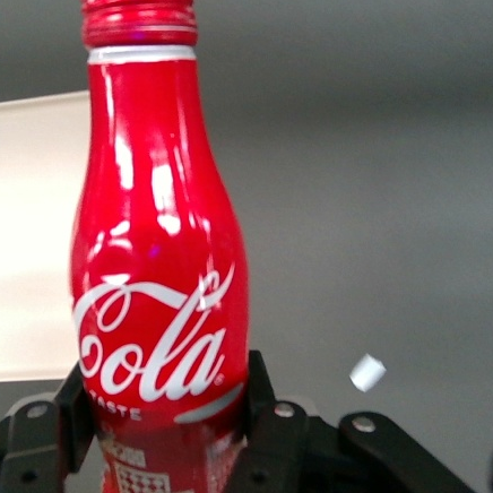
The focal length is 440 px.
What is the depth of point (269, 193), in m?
0.39
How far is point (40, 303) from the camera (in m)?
0.42
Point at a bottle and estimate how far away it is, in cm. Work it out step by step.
Position in the image: (159, 290)
Opposite edges: (75, 223), (238, 223)
Span in the image = 238 − 75 = 163 px
True span ≈ 4.0 cm
Depth = focal length × true span / span in the image = 440 × 4.0 / 163 = 10.8 cm
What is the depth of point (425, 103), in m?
0.37
